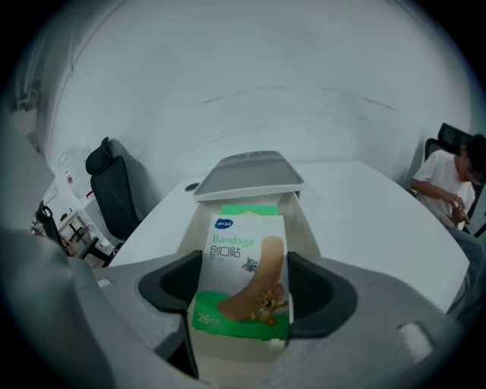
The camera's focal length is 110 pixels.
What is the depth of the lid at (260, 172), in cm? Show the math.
Actual span ≈ 19.4 cm
Opposite edges: (205, 179), (294, 169)
Span in the image = √((294 − 205)² + (179 − 169)²) = 90 px
Depth = focal length × actual span / span in the image = 110 × 19.4 / 90 = 23.7 cm
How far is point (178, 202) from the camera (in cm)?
36.3
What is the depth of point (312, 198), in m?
0.27
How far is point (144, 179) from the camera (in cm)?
57.6
